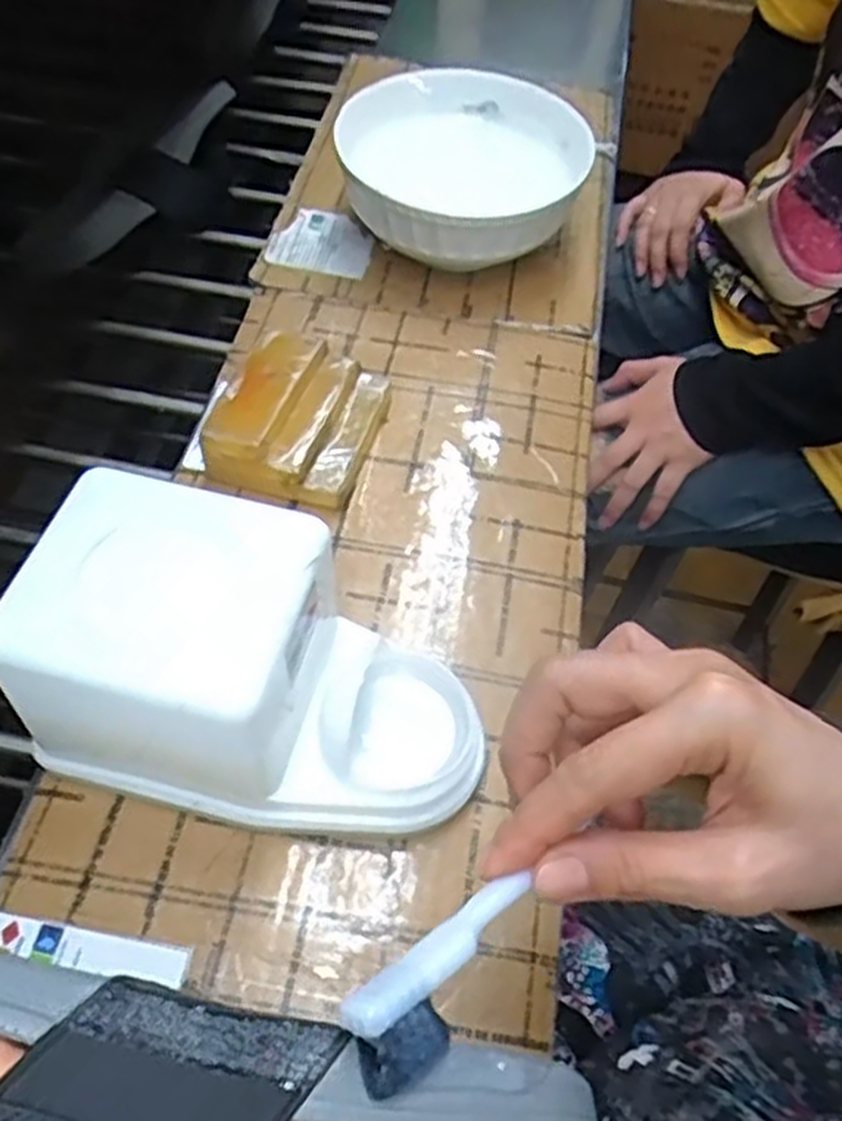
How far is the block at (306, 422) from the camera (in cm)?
52.0
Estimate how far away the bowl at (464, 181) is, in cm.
64.7
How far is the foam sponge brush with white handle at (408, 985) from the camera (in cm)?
22.3
